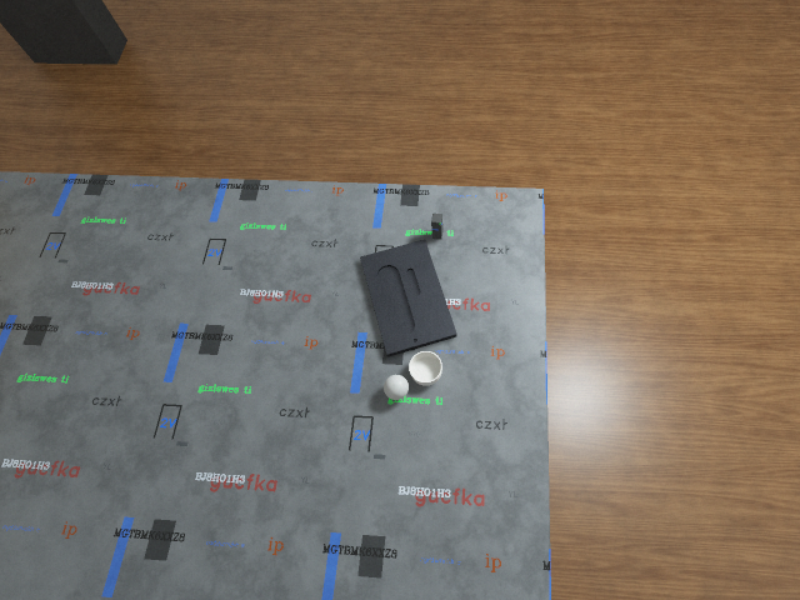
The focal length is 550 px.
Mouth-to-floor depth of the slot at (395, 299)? 5 millimetres.
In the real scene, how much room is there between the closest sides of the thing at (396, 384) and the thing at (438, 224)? 273 millimetres.
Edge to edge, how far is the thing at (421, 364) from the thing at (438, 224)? 226 millimetres.
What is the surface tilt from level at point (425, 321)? 0 degrees.
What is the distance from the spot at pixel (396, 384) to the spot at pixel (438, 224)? 294 millimetres.
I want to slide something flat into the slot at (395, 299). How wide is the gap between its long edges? 40 millimetres.
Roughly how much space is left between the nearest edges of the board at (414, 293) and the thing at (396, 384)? 41 millimetres.
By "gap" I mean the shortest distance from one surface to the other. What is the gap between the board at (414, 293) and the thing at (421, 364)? 16 millimetres.
